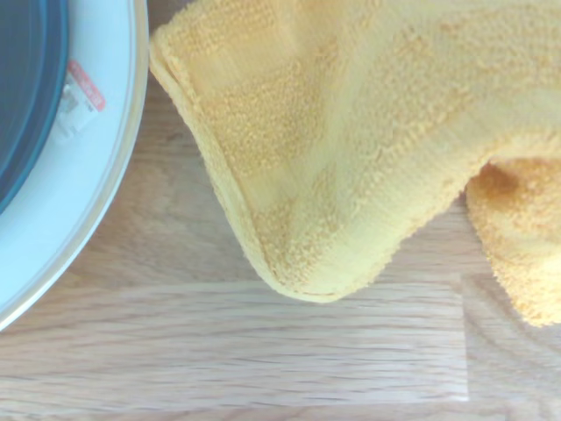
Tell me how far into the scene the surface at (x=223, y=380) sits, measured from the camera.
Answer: 8.3 inches
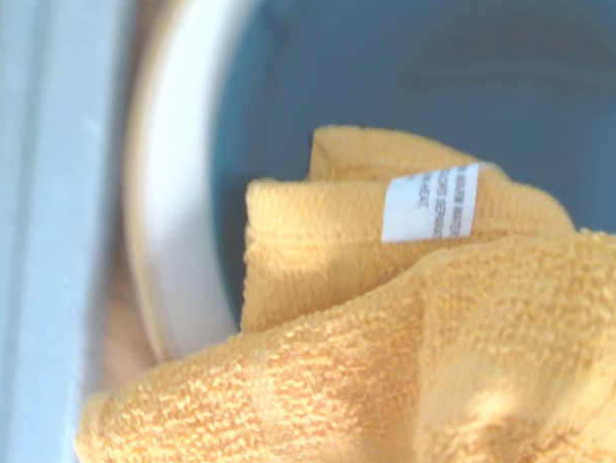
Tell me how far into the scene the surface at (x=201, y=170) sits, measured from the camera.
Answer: 7.5 inches
